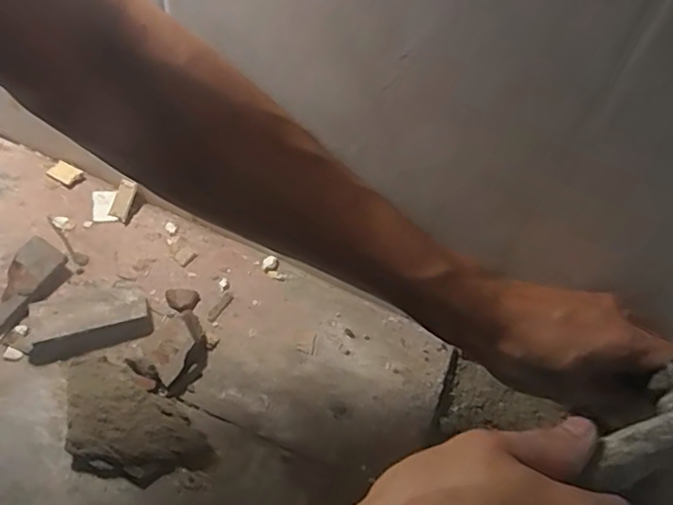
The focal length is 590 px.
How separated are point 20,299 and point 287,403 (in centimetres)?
22.8

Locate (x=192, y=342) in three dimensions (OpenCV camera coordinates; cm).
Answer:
(-11.0, 6.9, 44.5)

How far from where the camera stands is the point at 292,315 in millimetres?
495

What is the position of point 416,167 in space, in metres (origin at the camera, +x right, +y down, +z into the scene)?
(0.049, -0.052, 0.368)

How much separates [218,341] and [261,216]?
0.629 ft

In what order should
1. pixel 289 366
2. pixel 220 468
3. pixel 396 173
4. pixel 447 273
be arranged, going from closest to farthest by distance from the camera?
pixel 447 273 → pixel 396 173 → pixel 220 468 → pixel 289 366

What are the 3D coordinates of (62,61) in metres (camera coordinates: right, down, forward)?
(-0.118, -0.083, 0.249)

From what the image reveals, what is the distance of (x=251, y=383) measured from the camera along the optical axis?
457 mm

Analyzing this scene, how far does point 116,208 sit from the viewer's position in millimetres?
527

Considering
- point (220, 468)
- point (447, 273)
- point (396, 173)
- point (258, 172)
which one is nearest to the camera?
point (258, 172)

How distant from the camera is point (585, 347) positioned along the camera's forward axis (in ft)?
1.123

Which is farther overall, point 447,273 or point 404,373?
point 404,373

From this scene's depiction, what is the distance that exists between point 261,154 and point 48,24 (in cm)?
10.9

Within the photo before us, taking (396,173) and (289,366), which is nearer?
(396,173)

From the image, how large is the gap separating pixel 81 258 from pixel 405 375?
291mm

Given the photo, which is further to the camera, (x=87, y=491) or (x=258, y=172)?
(x=87, y=491)

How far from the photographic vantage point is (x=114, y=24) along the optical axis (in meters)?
0.248

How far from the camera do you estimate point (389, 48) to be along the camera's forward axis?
326 mm

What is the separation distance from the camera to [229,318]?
19.11 inches

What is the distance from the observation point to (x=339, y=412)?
0.454 metres

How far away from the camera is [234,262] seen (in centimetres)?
51.9
